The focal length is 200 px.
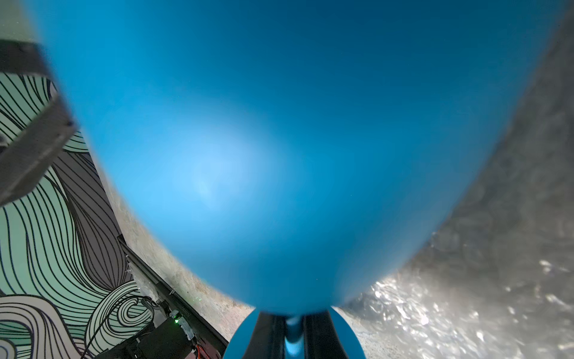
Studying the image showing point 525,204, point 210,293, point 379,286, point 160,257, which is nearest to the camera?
point 525,204

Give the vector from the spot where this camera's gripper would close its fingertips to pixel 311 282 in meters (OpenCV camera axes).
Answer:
(0.005, -0.020, -0.031)

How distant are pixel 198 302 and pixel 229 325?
72mm

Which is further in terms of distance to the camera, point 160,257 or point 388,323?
point 160,257

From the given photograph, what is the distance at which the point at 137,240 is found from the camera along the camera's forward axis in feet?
1.275

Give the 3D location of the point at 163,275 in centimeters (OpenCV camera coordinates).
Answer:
(-23.2, 16.4, 36.1)

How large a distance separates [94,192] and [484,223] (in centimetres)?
64.2

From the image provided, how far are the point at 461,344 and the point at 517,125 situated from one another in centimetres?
8.9

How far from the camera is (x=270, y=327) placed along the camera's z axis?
6.7 cm

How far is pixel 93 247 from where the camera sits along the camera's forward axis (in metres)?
0.472

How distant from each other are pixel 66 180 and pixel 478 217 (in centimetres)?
63.9

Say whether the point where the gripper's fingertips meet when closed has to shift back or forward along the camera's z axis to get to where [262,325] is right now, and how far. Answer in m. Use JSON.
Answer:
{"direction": "back", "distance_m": 0.027}

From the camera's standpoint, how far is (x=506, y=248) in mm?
70

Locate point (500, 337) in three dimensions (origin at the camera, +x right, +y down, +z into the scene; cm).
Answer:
(8.3, 5.9, 8.0)

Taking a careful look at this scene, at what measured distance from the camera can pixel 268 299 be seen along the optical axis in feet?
0.216

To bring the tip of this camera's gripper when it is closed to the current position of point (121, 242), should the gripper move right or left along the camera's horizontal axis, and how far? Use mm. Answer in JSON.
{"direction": "left", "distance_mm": 430}

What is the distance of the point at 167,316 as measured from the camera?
0.356m

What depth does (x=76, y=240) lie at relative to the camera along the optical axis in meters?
0.447

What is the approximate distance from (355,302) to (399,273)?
3.6 centimetres

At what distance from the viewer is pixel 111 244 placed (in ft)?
1.626

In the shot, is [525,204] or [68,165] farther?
[68,165]

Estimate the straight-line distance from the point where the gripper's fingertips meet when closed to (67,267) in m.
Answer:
0.620

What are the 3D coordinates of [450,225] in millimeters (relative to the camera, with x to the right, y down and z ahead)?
(61, 17, 78)

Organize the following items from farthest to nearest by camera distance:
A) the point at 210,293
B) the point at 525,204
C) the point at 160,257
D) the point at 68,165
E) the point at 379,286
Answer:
the point at 68,165 → the point at 160,257 → the point at 210,293 → the point at 379,286 → the point at 525,204

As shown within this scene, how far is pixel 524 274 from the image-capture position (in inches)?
2.74
